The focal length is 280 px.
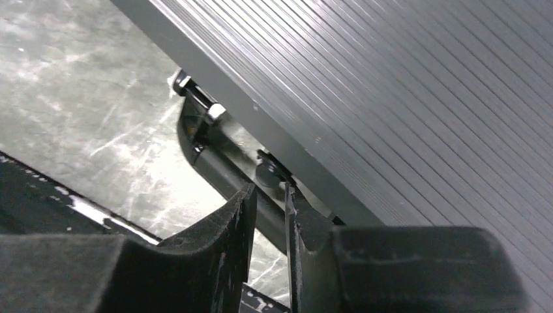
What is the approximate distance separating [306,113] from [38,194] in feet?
0.794

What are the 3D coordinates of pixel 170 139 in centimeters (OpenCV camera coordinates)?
(-8.4, -1.2, 21.4)

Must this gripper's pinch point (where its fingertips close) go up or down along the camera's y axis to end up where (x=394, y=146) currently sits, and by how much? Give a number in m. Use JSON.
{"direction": "up", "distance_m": 0.022}

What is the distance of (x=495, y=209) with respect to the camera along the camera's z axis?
0.104 m

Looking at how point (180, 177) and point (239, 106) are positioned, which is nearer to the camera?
point (239, 106)

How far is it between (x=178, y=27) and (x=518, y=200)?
0.144 m

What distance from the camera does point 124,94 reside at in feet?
0.704

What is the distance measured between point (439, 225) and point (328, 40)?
0.081 meters

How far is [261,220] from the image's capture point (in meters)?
0.188

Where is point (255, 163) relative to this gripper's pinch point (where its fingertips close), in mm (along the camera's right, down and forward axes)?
(-14, -12, 60)

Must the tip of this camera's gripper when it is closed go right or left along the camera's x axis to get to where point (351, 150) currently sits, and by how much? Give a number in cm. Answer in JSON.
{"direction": "right", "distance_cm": 3.2}

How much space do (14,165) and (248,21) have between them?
0.793 ft

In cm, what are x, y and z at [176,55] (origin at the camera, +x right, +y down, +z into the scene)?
(-4.3, -4.1, 11.6)

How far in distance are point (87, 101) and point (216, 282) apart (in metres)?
0.217

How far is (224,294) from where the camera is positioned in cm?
7.3

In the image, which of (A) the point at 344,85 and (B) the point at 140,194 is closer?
(A) the point at 344,85

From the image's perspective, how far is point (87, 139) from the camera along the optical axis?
22.0 centimetres

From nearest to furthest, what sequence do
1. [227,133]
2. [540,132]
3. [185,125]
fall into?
1. [540,132]
2. [185,125]
3. [227,133]

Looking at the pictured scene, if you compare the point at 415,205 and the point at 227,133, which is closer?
the point at 415,205

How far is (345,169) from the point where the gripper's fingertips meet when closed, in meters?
0.053

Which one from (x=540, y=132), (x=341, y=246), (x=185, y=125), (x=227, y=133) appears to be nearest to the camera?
(x=341, y=246)

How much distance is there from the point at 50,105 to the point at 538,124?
11.85 inches

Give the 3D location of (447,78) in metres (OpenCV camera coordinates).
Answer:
(0.061, -0.028, 0.103)

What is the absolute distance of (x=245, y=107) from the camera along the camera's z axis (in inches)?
4.38

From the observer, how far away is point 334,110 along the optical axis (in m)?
0.107

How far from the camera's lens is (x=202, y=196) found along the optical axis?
0.706 ft

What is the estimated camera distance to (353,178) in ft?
0.352
